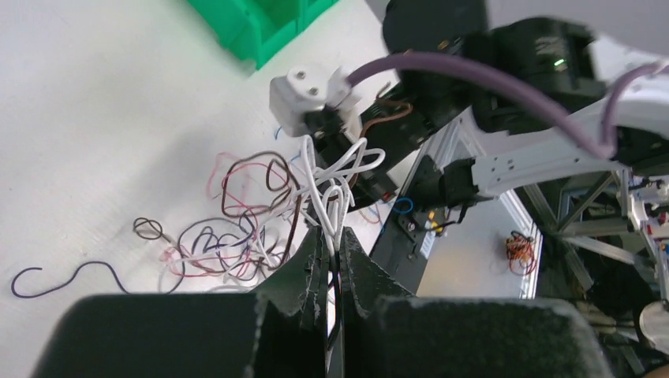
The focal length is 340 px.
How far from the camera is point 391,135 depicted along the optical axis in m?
0.291

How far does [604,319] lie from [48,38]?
14.285ft

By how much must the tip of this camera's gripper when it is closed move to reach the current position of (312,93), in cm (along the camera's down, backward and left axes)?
(-8.7, -9.0, 1.9)

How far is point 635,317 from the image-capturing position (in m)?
3.028

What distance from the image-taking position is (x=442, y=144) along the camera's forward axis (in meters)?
0.823

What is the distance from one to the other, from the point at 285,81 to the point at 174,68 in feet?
0.879

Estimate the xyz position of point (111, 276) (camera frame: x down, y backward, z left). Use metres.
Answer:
(0.088, -0.339, 0.233)

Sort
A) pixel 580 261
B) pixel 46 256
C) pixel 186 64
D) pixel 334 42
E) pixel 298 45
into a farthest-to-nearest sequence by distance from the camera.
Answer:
pixel 580 261 > pixel 334 42 > pixel 298 45 > pixel 186 64 > pixel 46 256

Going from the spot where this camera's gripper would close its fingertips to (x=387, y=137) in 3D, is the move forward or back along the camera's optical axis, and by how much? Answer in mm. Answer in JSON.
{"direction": "forward", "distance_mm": 142}

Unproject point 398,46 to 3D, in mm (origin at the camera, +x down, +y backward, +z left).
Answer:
(-101, -237, -40)

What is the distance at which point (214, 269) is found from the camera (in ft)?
1.340

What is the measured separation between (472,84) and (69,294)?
405 mm

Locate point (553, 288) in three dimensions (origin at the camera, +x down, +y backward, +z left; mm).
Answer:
(1018, -3479, -2199)

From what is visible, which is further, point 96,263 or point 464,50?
point 96,263

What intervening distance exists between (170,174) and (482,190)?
1.535ft

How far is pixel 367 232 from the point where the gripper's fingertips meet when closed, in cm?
44.6

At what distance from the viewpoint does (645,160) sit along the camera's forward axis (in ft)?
1.230

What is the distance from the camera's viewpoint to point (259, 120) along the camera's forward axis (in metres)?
0.494

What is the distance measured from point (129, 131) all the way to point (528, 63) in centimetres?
39.9

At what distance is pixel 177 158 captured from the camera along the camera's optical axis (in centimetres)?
40.7

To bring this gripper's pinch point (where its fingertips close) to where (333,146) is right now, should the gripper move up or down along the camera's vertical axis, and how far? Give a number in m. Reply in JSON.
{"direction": "up", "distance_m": 0.054}

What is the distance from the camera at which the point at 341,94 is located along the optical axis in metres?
0.238

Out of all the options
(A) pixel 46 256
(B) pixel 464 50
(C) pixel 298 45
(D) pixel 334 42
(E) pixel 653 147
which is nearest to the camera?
(B) pixel 464 50

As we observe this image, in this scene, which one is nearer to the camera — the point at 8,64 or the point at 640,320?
the point at 8,64

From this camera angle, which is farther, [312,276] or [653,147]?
[653,147]

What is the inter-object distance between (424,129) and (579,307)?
4245 mm

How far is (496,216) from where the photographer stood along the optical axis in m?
0.943
